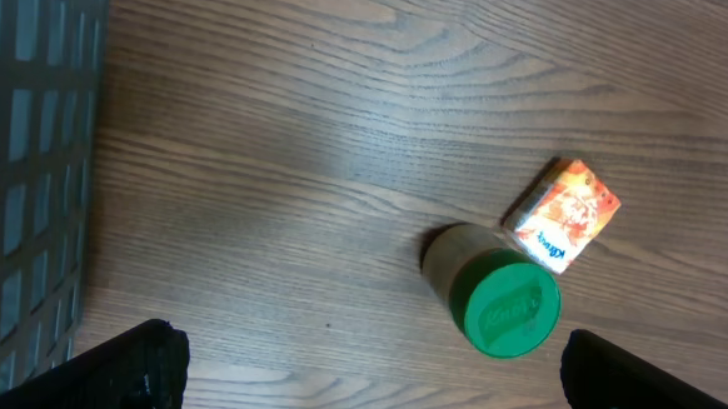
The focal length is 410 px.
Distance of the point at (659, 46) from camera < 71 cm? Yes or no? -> yes
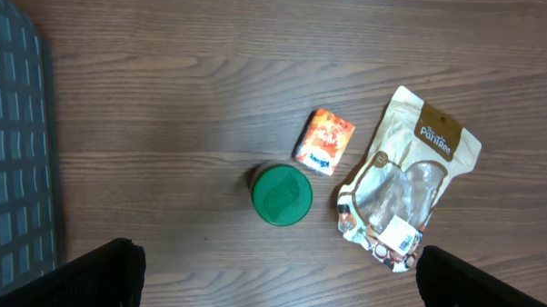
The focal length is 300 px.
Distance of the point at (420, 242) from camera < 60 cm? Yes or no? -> yes
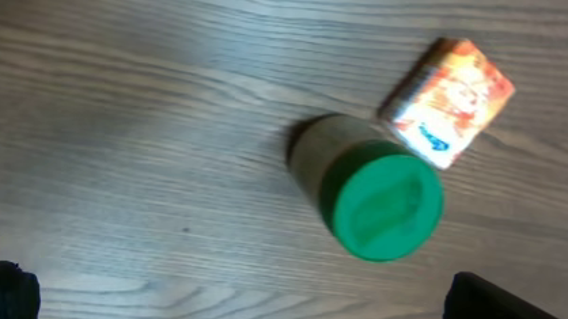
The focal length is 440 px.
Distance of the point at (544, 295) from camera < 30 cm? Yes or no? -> no
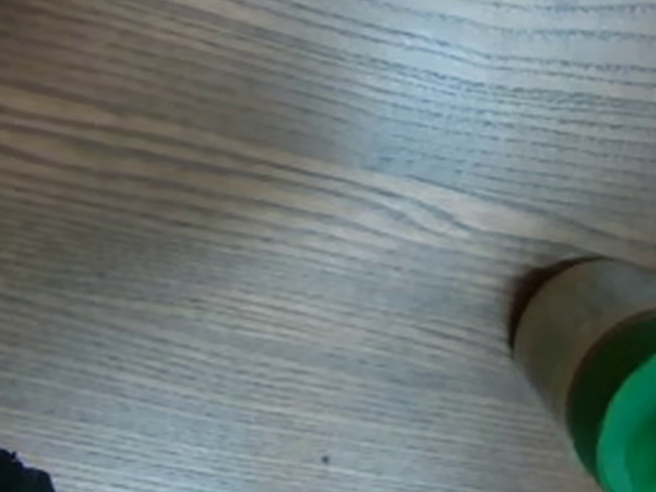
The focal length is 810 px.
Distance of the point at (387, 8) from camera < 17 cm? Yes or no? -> no
